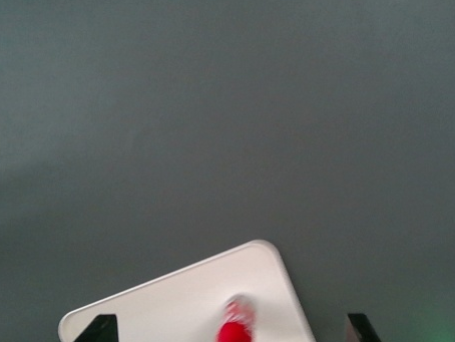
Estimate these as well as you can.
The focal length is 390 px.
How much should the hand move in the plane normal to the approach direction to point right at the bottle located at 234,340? 0.6 in left, 7.7 in down
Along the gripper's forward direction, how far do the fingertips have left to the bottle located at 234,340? ~13.3 in
